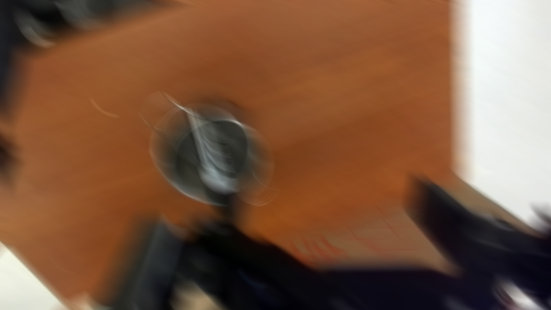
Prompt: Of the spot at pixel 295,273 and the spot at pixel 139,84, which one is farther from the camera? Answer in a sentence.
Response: Comparing the spot at pixel 139,84 with the spot at pixel 295,273, the object at greater depth is the spot at pixel 139,84.

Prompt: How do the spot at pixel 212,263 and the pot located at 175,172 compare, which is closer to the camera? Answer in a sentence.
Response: Comparing how far the spot at pixel 212,263 and the pot located at 175,172 are from the camera, the nearer is the spot at pixel 212,263.

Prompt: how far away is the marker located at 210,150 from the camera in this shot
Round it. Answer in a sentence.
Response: The marker located at 210,150 is at a depth of 32 cm.

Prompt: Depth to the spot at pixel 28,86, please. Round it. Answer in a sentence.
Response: Judging by eye, the spot at pixel 28,86 is 31 cm from the camera.

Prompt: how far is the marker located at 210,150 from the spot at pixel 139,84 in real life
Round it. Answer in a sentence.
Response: The spot at pixel 139,84 and the marker located at 210,150 sit about 10 cm from each other.

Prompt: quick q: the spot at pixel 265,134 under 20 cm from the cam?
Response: No.

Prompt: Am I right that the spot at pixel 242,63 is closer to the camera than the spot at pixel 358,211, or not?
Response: Yes.

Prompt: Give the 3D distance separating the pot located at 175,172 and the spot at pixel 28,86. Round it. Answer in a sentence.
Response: Measured in 3D, the distance from the pot located at 175,172 to the spot at pixel 28,86 is 16 cm.

